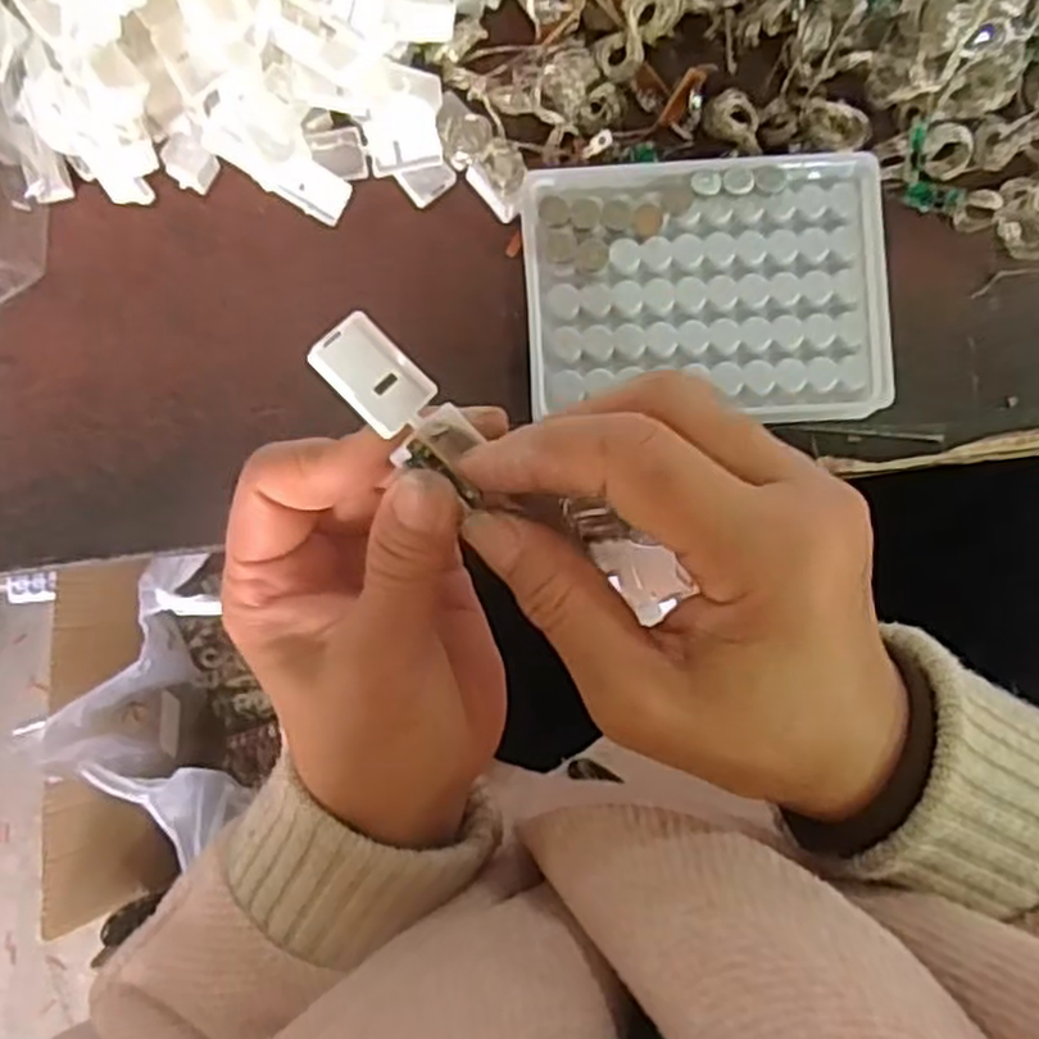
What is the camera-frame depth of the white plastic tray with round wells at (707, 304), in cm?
34.8
